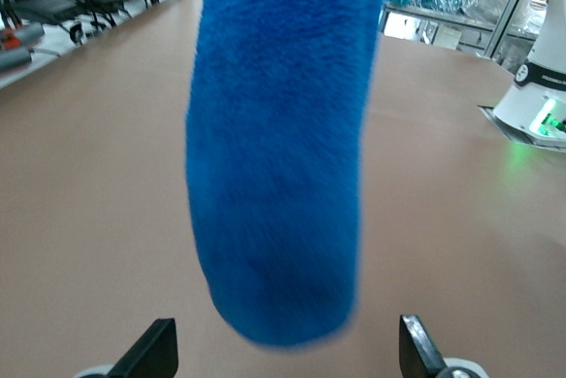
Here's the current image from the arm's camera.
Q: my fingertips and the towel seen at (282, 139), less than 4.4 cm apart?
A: Nope
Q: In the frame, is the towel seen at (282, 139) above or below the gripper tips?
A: Above
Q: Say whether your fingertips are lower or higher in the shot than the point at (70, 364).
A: Higher
